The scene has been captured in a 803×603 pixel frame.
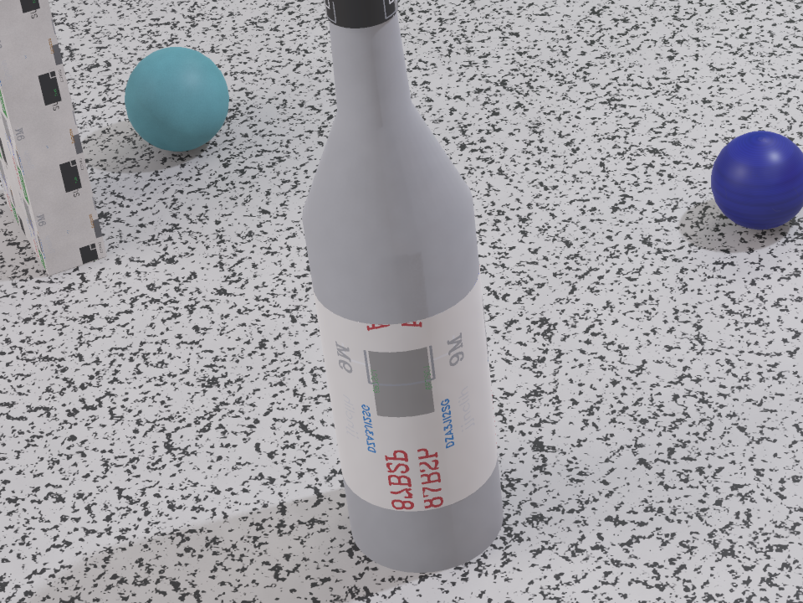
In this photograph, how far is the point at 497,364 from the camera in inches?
43.05

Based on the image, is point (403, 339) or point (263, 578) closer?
point (403, 339)

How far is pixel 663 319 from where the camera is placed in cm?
111.1

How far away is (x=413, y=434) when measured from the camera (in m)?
0.918

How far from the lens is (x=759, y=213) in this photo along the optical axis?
114.1cm

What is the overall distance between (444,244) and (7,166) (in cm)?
43.3

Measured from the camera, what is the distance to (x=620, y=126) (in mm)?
1276

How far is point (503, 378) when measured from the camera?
1.084 m

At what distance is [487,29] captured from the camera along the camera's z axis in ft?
4.576

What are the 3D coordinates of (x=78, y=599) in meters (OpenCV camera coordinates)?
(-0.157, 0.144, 0.979)

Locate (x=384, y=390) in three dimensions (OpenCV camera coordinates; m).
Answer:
(-0.008, 0.040, 0.904)

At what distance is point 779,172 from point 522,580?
0.310 meters

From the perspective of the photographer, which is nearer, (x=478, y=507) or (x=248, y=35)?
(x=478, y=507)

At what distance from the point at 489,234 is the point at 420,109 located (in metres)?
0.156

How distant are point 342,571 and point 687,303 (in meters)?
0.270

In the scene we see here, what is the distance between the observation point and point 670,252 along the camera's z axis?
1.161 m

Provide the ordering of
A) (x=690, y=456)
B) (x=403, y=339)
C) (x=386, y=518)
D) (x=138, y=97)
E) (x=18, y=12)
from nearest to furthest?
(x=403, y=339)
(x=386, y=518)
(x=690, y=456)
(x=18, y=12)
(x=138, y=97)
